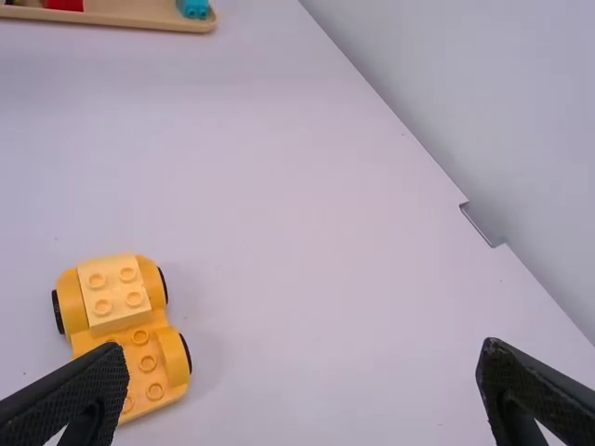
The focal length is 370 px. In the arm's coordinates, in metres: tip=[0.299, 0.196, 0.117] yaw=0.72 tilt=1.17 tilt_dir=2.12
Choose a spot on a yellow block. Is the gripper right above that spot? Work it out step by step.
Yellow block: at (116, 295)
Where the gripper would land: below the image
Gap right in the image ≈ -0.065 m
Gap up in the image ≈ 0.065 m
Image right, in the arm's axes = (cos(yaw), sin(yaw)) = (cos(0.72), sin(0.72)) = (0.752, 0.659)
Image up, in the arm's axes = (-sin(yaw), cos(yaw)) = (-0.659, 0.752)
Move = gap right * image right + gap up * image up = -0.065 * (0.752, 0.659) + 0.065 * (-0.659, 0.752) = (-0.092, 0.006) m
Target = tip + move = (0.299, 0.196) + (-0.092, 0.006) = (0.207, 0.202) m
Length of the move = sqrt((-0.092)^2 + 0.006^2) = 0.092 m
Lined up (within 0.02 m)? 0.092 >= 0.02, so no
